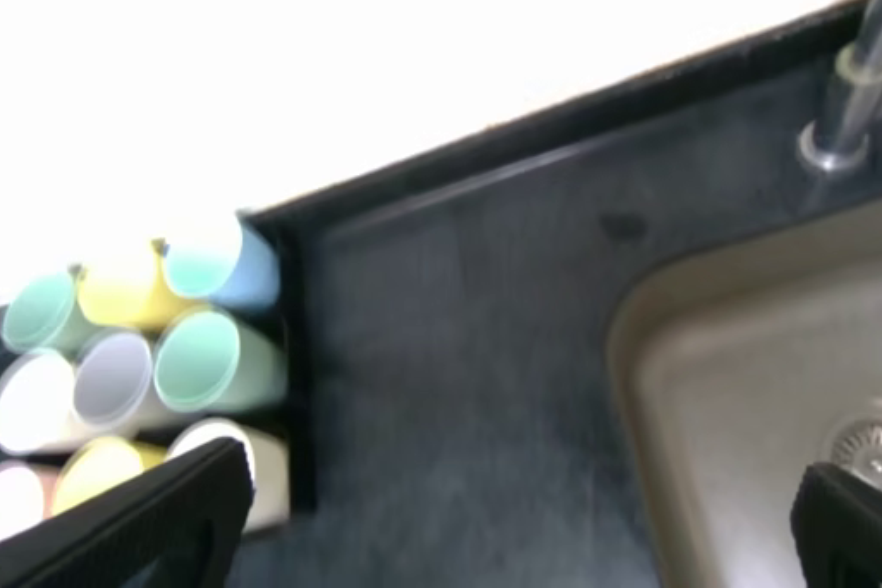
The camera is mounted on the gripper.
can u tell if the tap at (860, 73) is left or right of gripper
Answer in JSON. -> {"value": "right"}
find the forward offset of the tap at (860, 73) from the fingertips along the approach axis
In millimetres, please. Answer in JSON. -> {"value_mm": 331}
